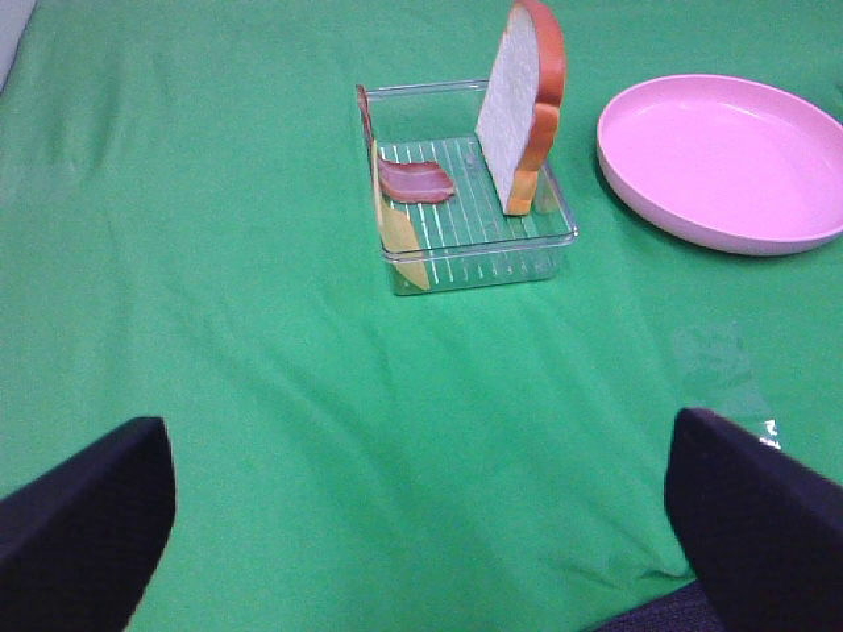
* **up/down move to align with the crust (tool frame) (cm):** up: 7.7
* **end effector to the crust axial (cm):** 36.3
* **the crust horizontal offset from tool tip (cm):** right: 9.1
